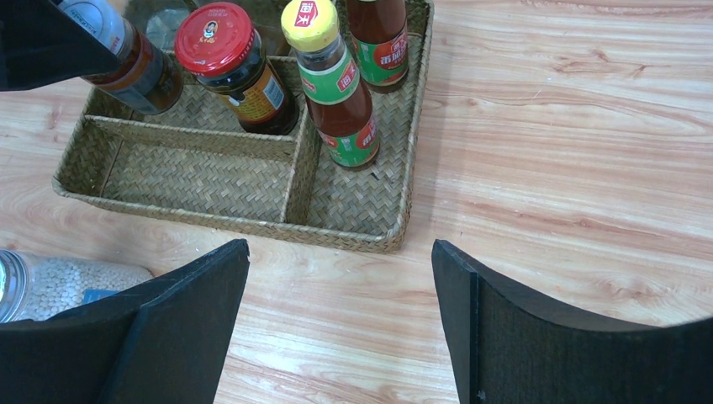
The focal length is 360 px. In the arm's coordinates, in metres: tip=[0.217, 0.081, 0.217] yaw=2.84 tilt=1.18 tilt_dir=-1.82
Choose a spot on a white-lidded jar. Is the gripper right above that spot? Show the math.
White-lidded jar: pixel (48, 284)
Where the gripper would land: (379, 287)
Offset right in the image ≈ -0.233 m
Offset up in the image ≈ -0.004 m
Image right, in the arm's axes = (cos(yaw), sin(yaw)) = (cos(2.84), sin(2.84)) = (-0.955, 0.297)
Image up, in the arm's axes = (-sin(yaw), cos(yaw)) = (-0.297, -0.955)
Move = offset right × image right + offset up × image up = -0.233 × (-0.955, 0.297) + (-0.004) × (-0.297, -0.955) = (0.224, -0.065) m
New position = tip + move = (0.217, 0.081) + (0.224, -0.065) = (0.441, 0.016) m
Distance to move = √(0.224² + (-0.065)²) = 0.233 m
Lined up (within 0.02 m)? 0.233 ≥ 0.02, so no
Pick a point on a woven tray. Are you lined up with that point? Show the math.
Woven tray: pixel (171, 166)
Where the gripper would land: (379, 287)
Offset right in the image ≈ -0.236 m
Offset up in the image ≈ 0.138 m
Image right, in the arm's axes = (cos(yaw), sin(yaw)) = (cos(2.84), sin(2.84)) = (-0.955, 0.297)
Image up, in the arm's axes = (-sin(yaw), cos(yaw)) = (-0.297, -0.955)
Move = offset right × image right + offset up × image up = -0.236 × (-0.955, 0.297) + 0.138 × (-0.297, -0.955) = (0.184, -0.202) m
New position = tip + move = (0.217, 0.081) + (0.184, -0.202) = (0.401, -0.121) m
Distance to move = √(0.184² + (-0.202)²) = 0.273 m
Lined up (within 0.02 m)? 0.273 ≥ 0.02, so no
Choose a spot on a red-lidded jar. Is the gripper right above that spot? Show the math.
Red-lidded jar: pixel (221, 55)
Where the gripper would land: (379, 287)
Offset right in the image ≈ -0.105 m
Offset up in the image ≈ 0.163 m
Image right, in the arm's axes = (cos(yaw), sin(yaw)) = (cos(2.84), sin(2.84)) = (-0.955, 0.297)
Image up, in the arm's axes = (-sin(yaw), cos(yaw)) = (-0.297, -0.955)
Move = offset right × image right + offset up × image up = -0.105 × (-0.955, 0.297) + 0.163 × (-0.297, -0.955) = (0.052, -0.187) m
New position = tip + move = (0.217, 0.081) + (0.052, -0.187) = (0.269, -0.106) m
Distance to move = √(0.052² + (-0.187)²) = 0.194 m
Lined up (within 0.02 m)? 0.194 ≥ 0.02, so no
